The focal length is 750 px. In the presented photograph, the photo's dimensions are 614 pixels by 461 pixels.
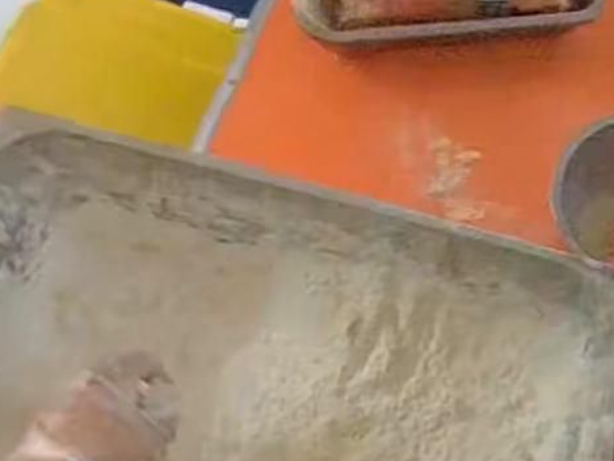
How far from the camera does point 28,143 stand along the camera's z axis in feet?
2.085

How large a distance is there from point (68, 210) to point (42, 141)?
96mm

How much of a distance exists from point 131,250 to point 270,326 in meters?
0.149

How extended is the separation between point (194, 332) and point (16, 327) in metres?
0.153

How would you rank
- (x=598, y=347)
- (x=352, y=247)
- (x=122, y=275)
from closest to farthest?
(x=598, y=347) < (x=352, y=247) < (x=122, y=275)

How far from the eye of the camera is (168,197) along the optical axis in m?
0.696

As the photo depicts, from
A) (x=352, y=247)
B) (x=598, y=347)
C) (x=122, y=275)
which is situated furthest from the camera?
(x=122, y=275)

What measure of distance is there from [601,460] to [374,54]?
45.3cm

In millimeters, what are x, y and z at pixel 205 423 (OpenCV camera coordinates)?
(-88, 173, 670)

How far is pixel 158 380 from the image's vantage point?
0.582 m

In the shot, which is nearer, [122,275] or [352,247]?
[352,247]

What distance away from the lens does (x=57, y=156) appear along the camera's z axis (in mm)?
663

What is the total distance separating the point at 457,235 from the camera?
57.4 cm

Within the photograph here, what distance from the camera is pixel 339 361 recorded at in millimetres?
673

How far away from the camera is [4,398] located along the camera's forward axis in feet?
2.280

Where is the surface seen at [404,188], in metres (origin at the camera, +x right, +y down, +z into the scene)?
(0.104, -0.042, 0.782)

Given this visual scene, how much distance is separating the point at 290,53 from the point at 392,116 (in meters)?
0.121

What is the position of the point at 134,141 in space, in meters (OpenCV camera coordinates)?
(-0.139, -0.071, 0.657)

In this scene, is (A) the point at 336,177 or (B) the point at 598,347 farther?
(A) the point at 336,177

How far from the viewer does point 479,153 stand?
762mm

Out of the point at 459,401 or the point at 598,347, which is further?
the point at 459,401

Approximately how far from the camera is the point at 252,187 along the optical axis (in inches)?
24.56

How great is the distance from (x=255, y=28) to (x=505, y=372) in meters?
0.445
